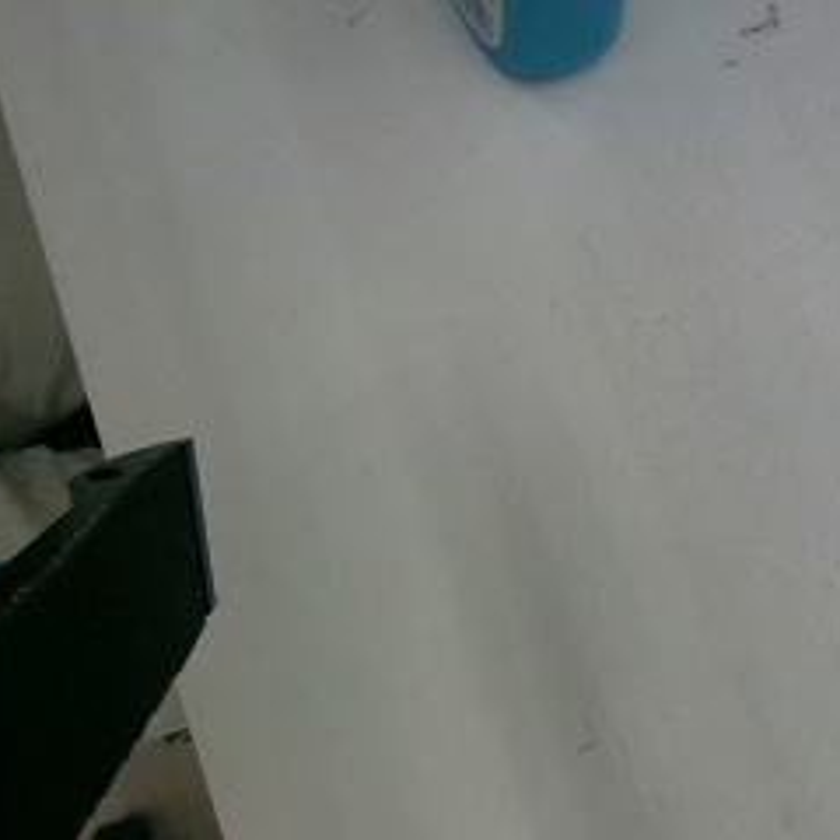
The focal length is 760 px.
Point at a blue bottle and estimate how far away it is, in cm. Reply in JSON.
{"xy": [544, 36], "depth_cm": 22.1}
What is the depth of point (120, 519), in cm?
7.6
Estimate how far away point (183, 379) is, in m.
0.23
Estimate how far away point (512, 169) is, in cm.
23.8
